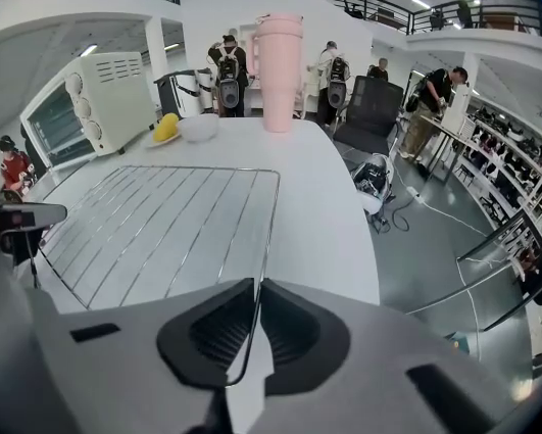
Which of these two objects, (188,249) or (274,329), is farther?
(188,249)

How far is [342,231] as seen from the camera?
6.40 inches

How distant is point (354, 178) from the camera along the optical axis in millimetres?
1202

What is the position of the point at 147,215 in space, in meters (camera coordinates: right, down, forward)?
(-0.162, 0.002, 0.165)

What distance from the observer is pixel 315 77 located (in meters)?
2.289

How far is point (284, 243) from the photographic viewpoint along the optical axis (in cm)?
15.1

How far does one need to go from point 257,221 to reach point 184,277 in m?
0.094

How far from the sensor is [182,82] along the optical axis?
5.725 feet

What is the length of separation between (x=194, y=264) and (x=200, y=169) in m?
0.165

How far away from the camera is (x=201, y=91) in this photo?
223.3 cm

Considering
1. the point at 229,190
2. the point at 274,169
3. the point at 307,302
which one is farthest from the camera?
the point at 274,169

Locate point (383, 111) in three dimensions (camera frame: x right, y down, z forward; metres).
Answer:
(1.081, -0.947, 1.075)

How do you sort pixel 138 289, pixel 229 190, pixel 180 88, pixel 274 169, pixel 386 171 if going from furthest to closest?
pixel 180 88 > pixel 386 171 > pixel 274 169 > pixel 229 190 > pixel 138 289

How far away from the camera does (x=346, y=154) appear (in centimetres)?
180.9

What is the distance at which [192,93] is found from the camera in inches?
78.21

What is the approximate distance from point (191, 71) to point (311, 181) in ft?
10.552

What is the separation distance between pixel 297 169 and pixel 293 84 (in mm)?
195

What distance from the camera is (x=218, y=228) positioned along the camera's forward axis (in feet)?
0.525

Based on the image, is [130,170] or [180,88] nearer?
[130,170]

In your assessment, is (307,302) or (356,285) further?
(356,285)

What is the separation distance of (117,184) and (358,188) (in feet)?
4.686

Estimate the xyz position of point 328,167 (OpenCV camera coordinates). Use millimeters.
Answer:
(96, -80, 241)

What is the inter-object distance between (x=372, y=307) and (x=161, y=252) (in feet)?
0.584
